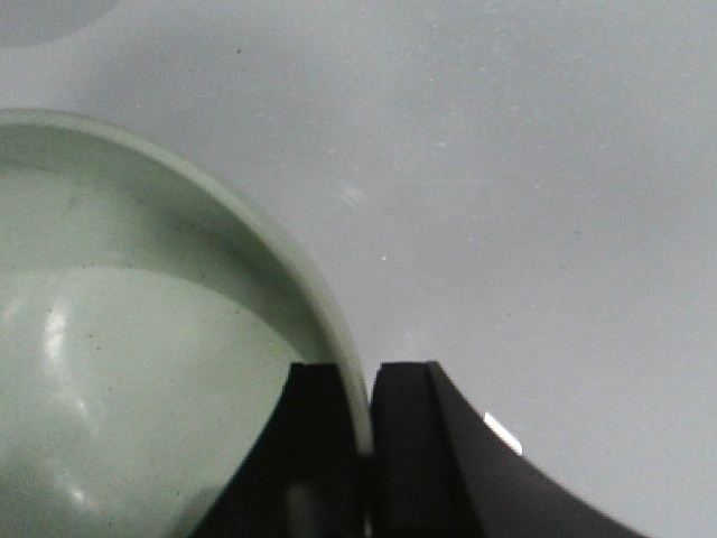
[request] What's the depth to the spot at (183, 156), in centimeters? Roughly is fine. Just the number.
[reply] 18
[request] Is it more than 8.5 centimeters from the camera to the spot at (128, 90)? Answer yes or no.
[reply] Yes
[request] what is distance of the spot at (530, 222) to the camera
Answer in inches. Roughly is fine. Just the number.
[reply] 7
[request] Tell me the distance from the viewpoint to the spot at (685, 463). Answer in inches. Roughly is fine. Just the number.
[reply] 7
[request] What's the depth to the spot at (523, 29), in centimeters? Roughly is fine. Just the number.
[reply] 17
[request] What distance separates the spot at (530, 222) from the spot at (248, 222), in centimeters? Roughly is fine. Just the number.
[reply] 9
